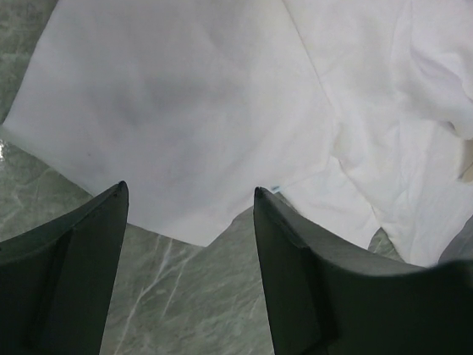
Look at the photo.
Looking down the gripper's axis, the fingertips are behind the white t-shirt at (188, 75) by 9.9 centimetres.
To be in line with the white t-shirt at (188, 75), the fingertips should slide 0.6 centimetres left.
